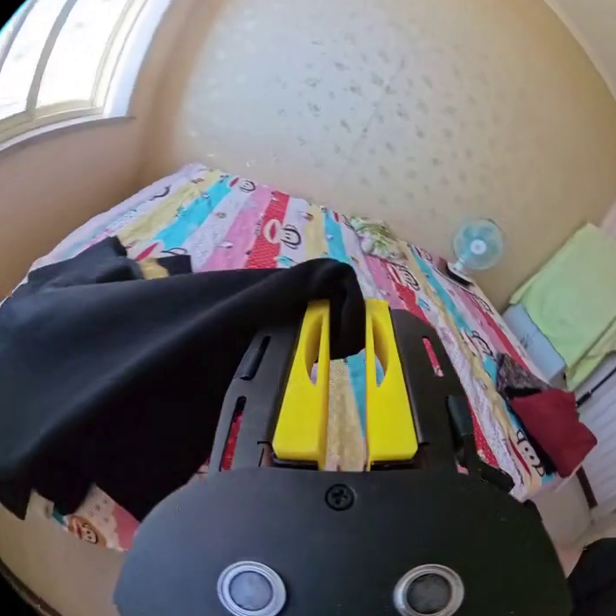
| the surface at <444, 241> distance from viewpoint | 1.9 m |
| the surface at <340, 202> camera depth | 1.8 m |
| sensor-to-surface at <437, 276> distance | 1.6 m |
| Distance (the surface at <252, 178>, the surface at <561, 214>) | 2.9 m |
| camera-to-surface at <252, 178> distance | 1.7 m |
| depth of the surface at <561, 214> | 1.4 m |
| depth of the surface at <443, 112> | 1.2 m |
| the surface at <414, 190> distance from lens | 1.6 m |
